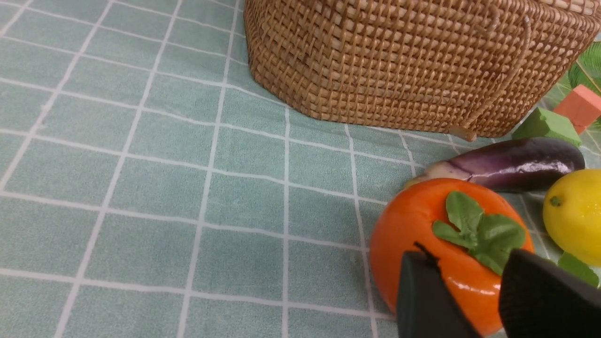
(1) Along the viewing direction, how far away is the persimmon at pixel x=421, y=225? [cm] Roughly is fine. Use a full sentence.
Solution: In this image, the depth of the persimmon at pixel x=421, y=225 is roughly 20 centimeters.
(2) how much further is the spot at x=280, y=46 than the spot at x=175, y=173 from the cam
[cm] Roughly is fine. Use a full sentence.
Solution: The additional distance from the camera to the spot at x=280, y=46, beyond the spot at x=175, y=173, is 6 centimeters.
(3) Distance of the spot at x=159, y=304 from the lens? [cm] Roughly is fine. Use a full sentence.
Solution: The z-distance from the camera to the spot at x=159, y=304 is 19 centimeters.
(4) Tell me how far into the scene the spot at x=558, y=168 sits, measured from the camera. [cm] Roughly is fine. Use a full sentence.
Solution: Seen from the camera, the spot at x=558, y=168 lies at a depth of 32 centimeters.
